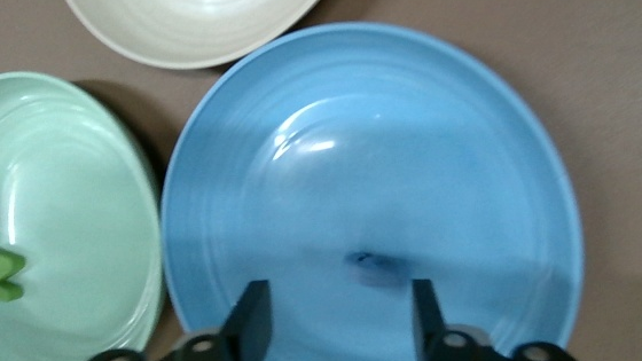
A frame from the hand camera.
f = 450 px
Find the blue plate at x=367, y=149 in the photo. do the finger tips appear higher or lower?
lower
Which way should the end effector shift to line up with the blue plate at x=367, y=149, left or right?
right
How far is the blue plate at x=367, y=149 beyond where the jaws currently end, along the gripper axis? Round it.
6 centimetres
